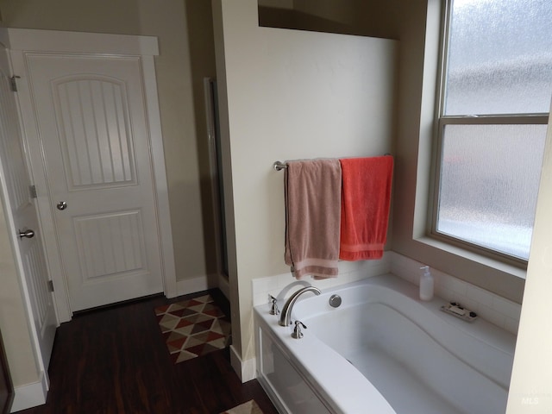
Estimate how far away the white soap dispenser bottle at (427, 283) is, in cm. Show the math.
Edge pixels: (426, 265), (426, 301)
Physical size ~ 20.8 cm
Size in the image = 301 - 265 = 36 px
Focal length ~ 360 px
Depth = focal length * physical size / size in the image = 360 * 20.8 / 36 = 208.0 cm
